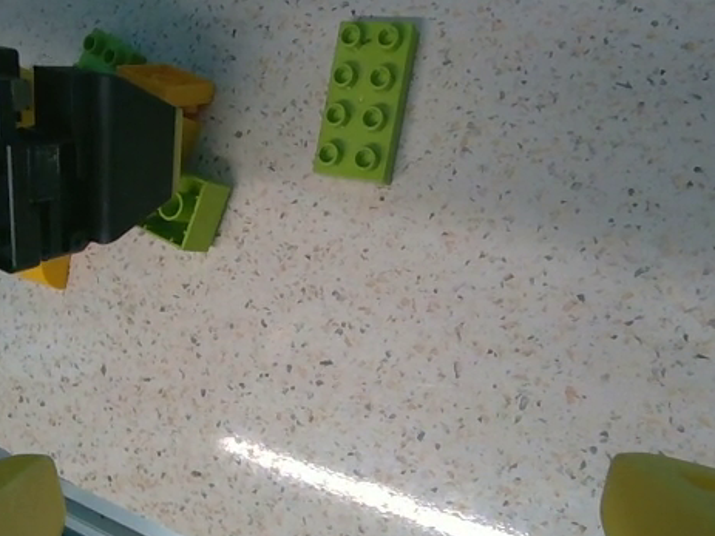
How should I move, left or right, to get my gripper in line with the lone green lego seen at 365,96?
right
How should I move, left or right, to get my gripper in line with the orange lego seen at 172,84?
left
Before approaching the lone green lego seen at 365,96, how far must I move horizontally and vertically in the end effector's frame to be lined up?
right by 1.5 cm; up by 2.4 cm
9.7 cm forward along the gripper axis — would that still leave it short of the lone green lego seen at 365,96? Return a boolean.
true
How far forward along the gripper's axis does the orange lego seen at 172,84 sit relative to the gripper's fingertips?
20.2 cm
